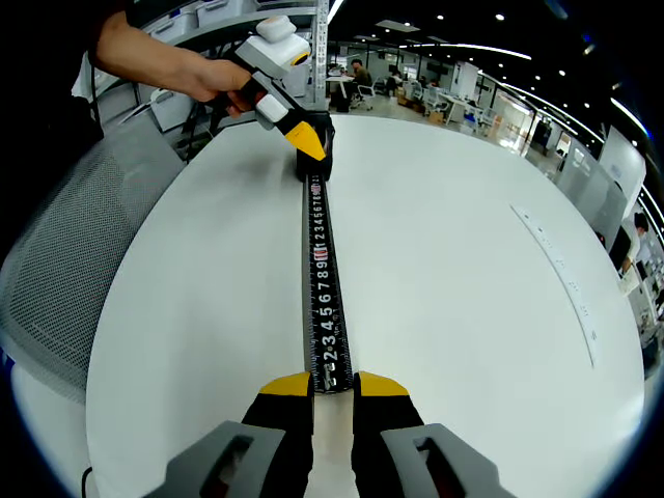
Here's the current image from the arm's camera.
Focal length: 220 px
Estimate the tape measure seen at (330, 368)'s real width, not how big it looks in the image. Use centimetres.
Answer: Somewhere near 2.4 centimetres.
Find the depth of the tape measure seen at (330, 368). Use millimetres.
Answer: I'd estimate 109 millimetres.
